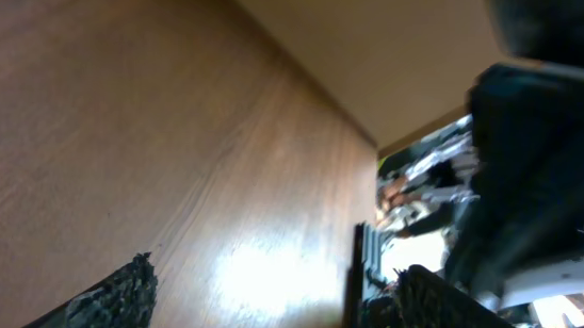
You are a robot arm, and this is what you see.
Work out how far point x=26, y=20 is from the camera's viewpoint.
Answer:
0.426 m
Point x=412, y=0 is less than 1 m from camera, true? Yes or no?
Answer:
Yes
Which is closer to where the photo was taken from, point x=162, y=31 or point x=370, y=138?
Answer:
Point x=162, y=31
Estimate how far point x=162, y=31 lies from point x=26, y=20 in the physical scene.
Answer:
0.210 m
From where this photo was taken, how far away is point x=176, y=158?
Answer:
0.492 m
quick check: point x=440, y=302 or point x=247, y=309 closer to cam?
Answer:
Point x=440, y=302
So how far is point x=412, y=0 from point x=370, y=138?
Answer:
0.377 m
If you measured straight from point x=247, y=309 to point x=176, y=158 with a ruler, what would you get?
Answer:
0.230 m
